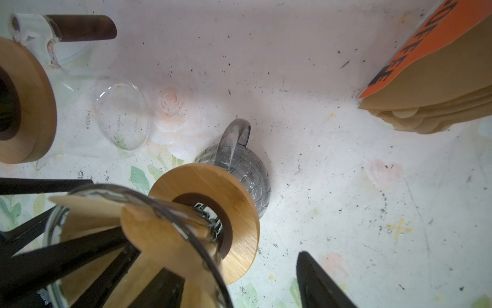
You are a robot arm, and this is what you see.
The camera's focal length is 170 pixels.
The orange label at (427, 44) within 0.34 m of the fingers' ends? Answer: Yes.
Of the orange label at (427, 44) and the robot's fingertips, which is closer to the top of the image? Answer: The orange label at (427, 44).
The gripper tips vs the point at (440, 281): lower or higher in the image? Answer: Higher.
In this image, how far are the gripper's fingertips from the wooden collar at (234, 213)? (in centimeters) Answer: 3.8 cm.
